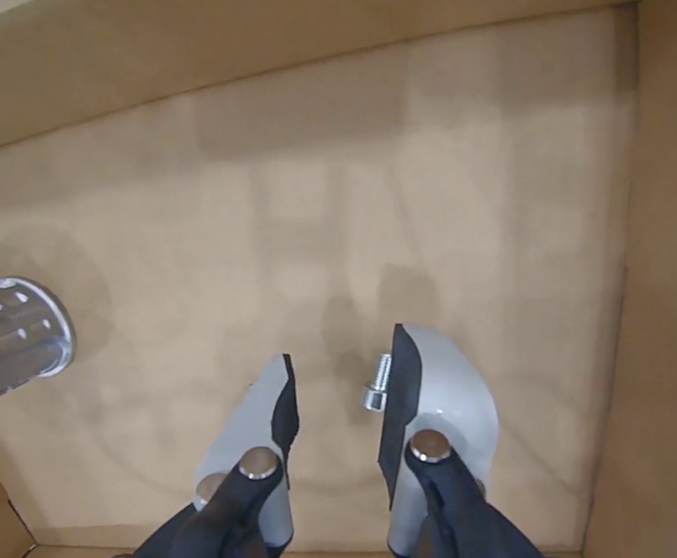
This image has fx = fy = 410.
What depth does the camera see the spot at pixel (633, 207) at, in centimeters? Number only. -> 12
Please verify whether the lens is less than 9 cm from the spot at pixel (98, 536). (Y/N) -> N
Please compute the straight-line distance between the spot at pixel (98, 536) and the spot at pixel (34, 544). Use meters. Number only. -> 0.05
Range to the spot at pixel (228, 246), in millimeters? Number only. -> 155
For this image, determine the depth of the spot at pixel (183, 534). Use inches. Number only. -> 3
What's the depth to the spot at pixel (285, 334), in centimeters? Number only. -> 16
